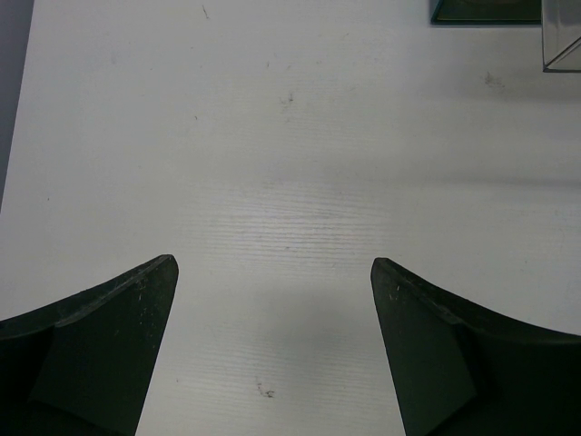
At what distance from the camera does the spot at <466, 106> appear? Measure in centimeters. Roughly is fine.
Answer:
approx. 33 cm
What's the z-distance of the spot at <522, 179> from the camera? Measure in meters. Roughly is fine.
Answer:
approx. 0.32 m
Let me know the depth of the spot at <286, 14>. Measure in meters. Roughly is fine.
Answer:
approx. 0.36 m
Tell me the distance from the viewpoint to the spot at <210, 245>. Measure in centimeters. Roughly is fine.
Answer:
approx. 33 cm
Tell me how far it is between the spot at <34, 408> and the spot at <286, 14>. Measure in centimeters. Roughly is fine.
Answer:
approx. 38 cm
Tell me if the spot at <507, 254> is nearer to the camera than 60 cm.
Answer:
yes
